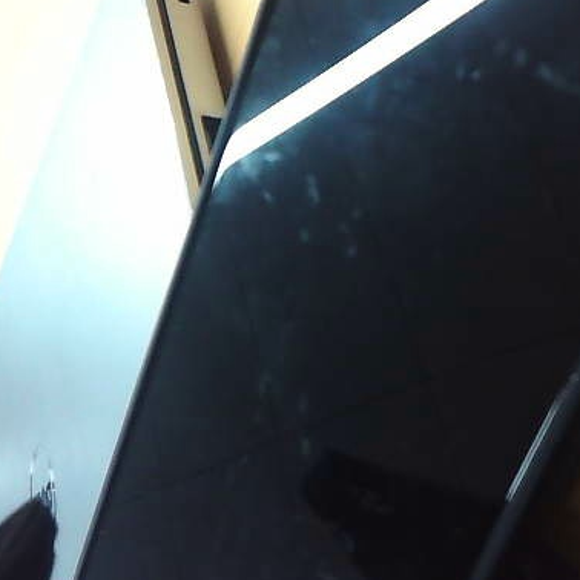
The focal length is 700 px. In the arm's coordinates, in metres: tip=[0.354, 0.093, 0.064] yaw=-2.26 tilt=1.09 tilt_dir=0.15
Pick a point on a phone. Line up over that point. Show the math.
Phone: at (494, 85)
Where the gripper would land: (316, 519)
Offset right in the image: about 0.028 m
Offset up in the image: about 0.057 m
Image right, in the arm's axes = (cos(yaw), sin(yaw)) = (cos(-2.26), sin(-2.26)) = (-0.636, -0.772)
Image up, in the arm's axes = (-sin(yaw), cos(yaw)) = (0.772, -0.636)
Move = offset right * image right + offset up * image up = 0.028 * (-0.636, -0.772) + 0.057 * (0.772, -0.636) = (0.026, -0.058) m
Target = tip + move = (0.354, 0.093) + (0.026, -0.058) = (0.380, 0.035) m
Length of the move = sqrt(0.026^2 + (-0.058)^2) = 0.064 m
Lined up before the move (within 0.02 m)? 0.064 >= 0.02, so no
